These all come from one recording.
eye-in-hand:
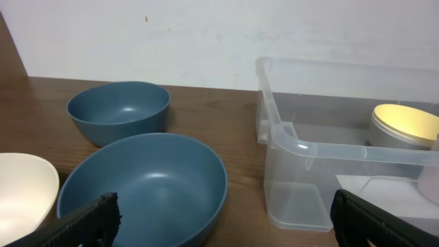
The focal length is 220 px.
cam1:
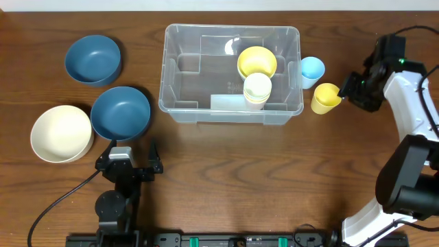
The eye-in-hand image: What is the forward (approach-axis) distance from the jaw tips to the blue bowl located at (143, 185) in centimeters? Approximately 16.7 cm
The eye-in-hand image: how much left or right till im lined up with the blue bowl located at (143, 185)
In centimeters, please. Left by 10.7 cm
